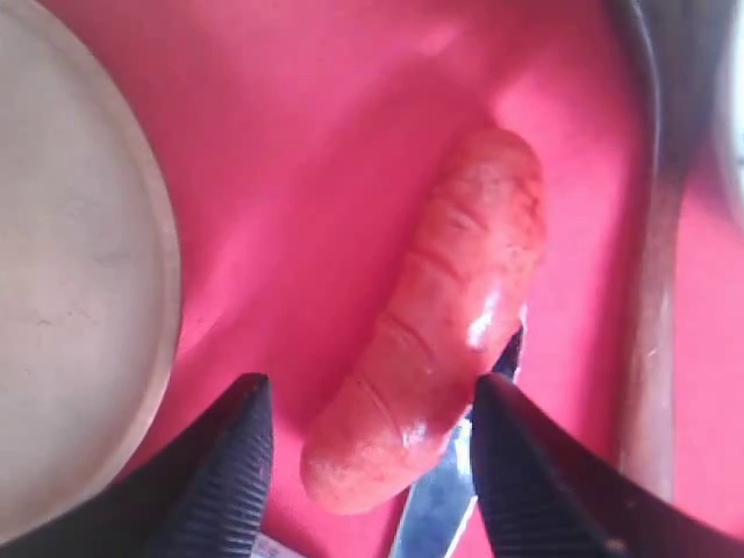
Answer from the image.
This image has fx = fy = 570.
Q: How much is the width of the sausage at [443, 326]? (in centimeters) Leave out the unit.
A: 2.7
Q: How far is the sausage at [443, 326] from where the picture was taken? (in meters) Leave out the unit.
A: 0.119
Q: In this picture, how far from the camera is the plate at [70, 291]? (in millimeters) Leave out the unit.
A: 144
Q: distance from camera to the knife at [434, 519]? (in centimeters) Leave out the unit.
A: 14.9
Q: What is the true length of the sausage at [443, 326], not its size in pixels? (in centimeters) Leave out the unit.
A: 9.1
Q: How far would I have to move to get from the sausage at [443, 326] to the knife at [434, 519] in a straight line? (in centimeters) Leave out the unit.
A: 6.1
